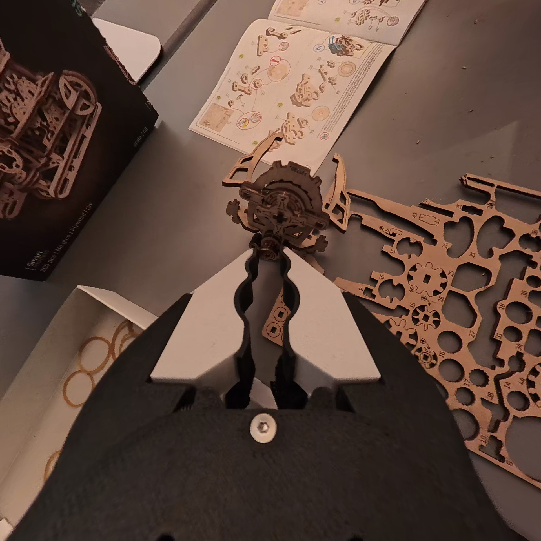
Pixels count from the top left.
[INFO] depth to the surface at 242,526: 4 cm
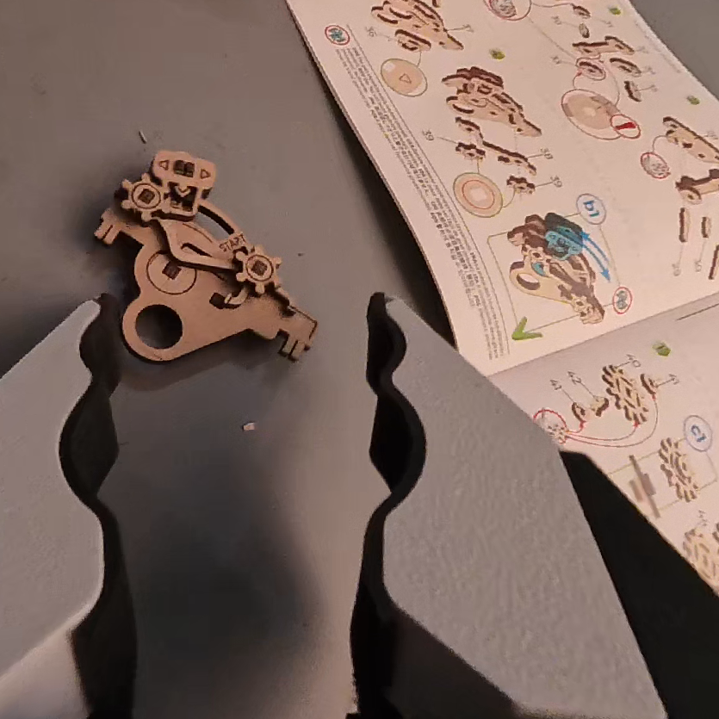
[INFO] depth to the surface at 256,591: 14 cm
